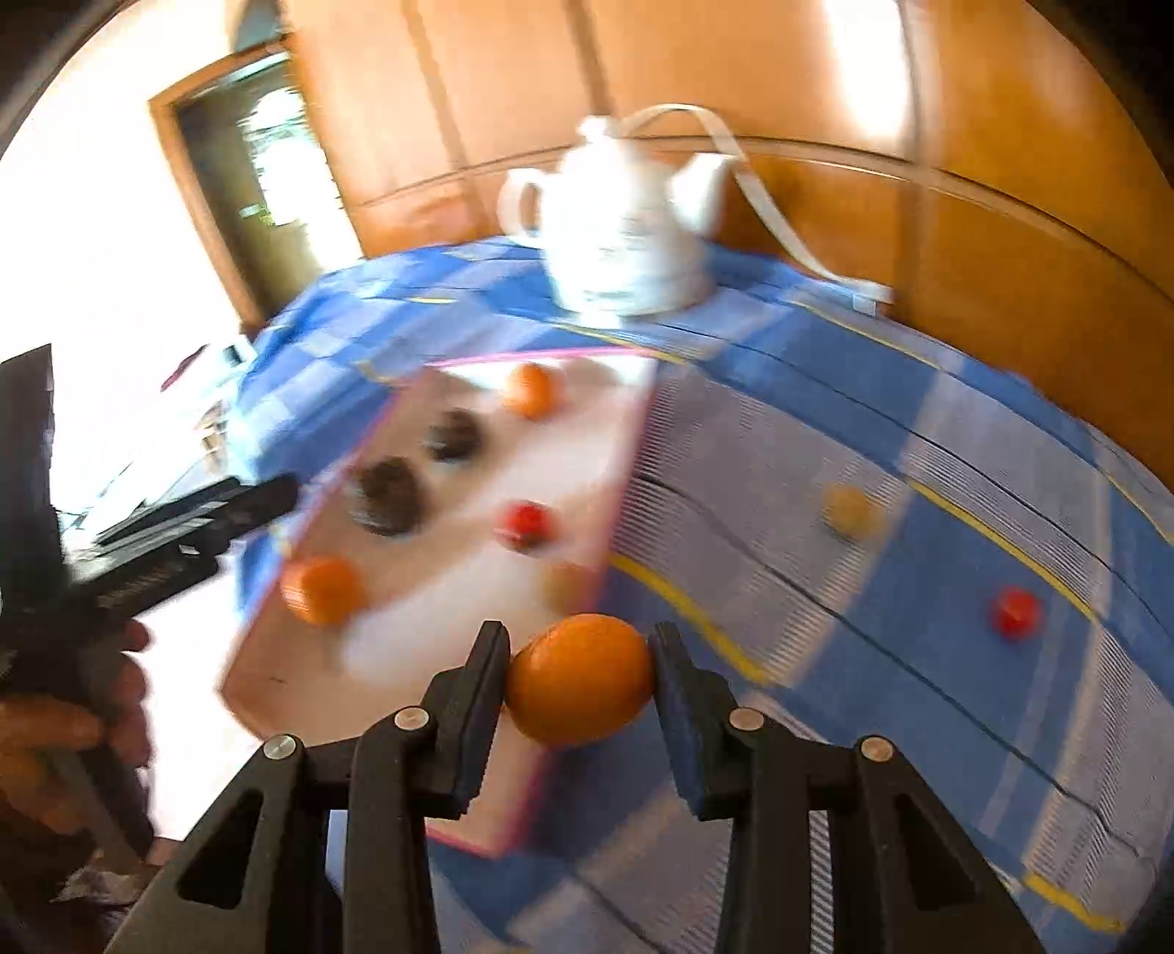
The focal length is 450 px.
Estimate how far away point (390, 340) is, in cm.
44.4
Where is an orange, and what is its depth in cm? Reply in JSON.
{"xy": [580, 680], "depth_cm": 9.7}
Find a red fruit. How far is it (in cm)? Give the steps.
Position in the image: (527, 525)
Edges: (497, 526), (552, 526)
Span in pixels = 552 − 497 = 55 px
Physical span ≈ 2.8 cm
Depth = focal length × physical span ÷ span in pixels = 450 × 2.8 ÷ 55 = 22.9 cm
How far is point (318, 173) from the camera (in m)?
2.641
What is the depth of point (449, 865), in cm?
13.8
